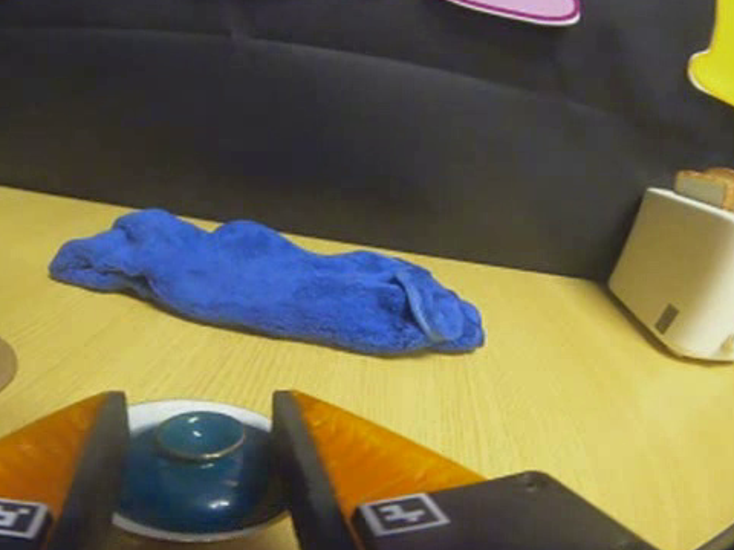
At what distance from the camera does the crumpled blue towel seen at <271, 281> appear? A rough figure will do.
Somewhere near 349 millimetres.

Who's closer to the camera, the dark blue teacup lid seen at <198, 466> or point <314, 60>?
That would be the dark blue teacup lid seen at <198, 466>.

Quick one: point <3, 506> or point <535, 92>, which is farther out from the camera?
Point <535, 92>, I'd say.

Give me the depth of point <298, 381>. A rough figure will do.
Point <298, 381> sits about 262 millimetres away.

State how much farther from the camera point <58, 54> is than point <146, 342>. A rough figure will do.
107 millimetres farther.

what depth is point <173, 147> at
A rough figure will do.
It's about 451 millimetres away.

